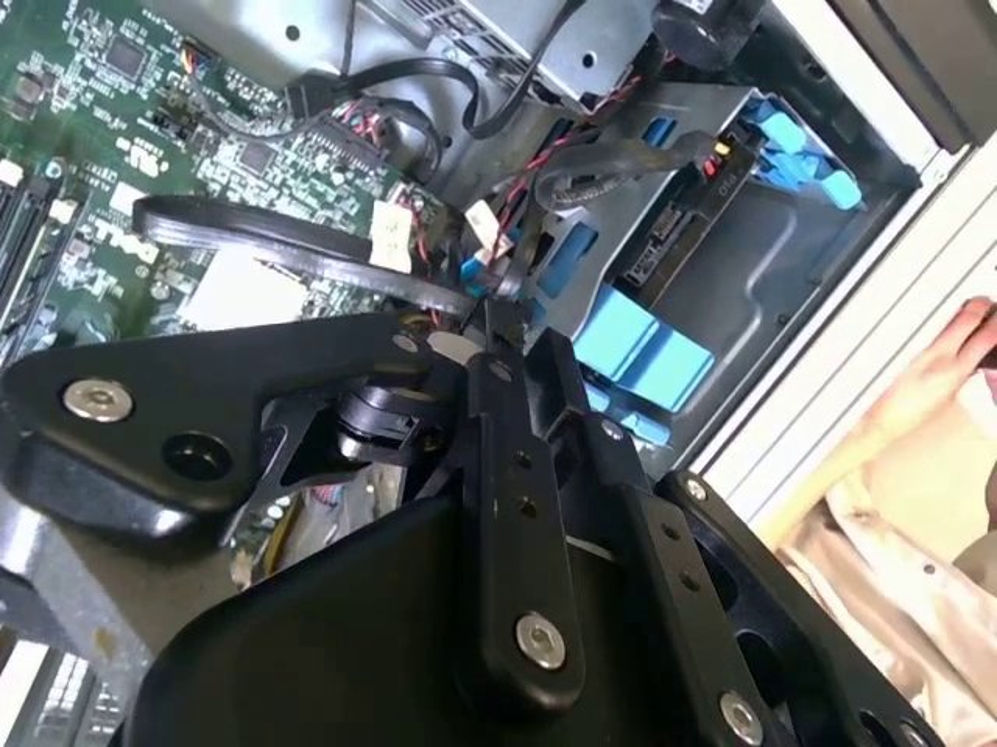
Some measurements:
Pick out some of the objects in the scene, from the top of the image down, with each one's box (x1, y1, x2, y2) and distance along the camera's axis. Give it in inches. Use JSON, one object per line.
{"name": "green circuit board", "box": [0, 0, 439, 353], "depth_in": 9.8}
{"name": "black cable", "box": [287, 0, 587, 140], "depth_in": 9.8}
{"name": "black cable", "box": [187, 75, 318, 143], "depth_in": 10.4}
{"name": "black cable", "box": [360, 96, 444, 184], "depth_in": 10.8}
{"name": "blue plastic latch", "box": [746, 101, 809, 154], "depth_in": 7.3}
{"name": "blue plastic latch", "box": [762, 149, 823, 191], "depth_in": 8.8}
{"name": "blue plastic latch", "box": [819, 170, 863, 210], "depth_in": 7.8}
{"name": "black cable", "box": [494, 195, 545, 299], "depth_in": 8.6}
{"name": "black cable", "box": [132, 196, 475, 317], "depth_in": 5.7}
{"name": "blue plastic latch", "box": [575, 286, 657, 381], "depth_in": 8.1}
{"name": "blue plastic latch", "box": [618, 324, 713, 412], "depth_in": 8.6}
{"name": "blue plastic latch", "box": [584, 383, 611, 412], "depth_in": 8.3}
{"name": "blue plastic latch", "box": [622, 412, 671, 447], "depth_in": 8.8}

